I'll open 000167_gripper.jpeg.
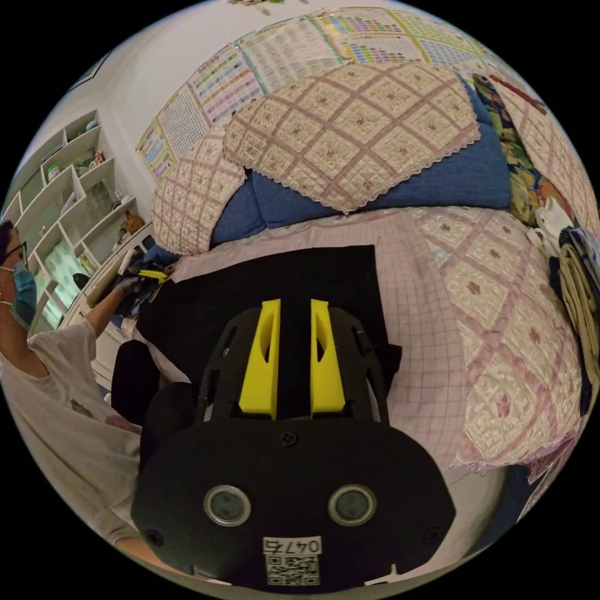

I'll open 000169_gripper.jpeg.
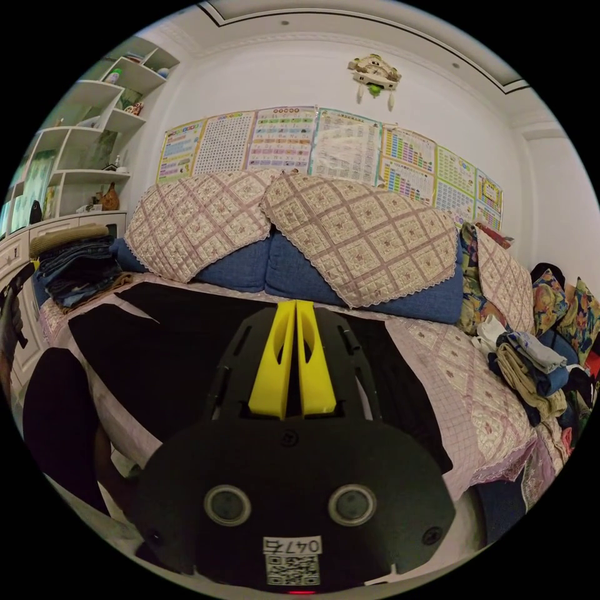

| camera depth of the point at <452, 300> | 78.7 cm |
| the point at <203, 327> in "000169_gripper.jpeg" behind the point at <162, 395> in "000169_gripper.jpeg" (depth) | 24.5 cm |
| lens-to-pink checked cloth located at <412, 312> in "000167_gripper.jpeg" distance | 29.3 cm |
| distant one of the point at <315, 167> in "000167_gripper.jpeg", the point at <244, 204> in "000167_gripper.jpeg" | the point at <244, 204> in "000167_gripper.jpeg" |
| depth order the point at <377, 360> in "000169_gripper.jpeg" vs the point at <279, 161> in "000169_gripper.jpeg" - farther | the point at <279, 161> in "000169_gripper.jpeg" |
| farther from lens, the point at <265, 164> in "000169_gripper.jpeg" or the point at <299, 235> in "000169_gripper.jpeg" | the point at <265, 164> in "000169_gripper.jpeg" |
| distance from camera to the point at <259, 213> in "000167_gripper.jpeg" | 83.6 cm |
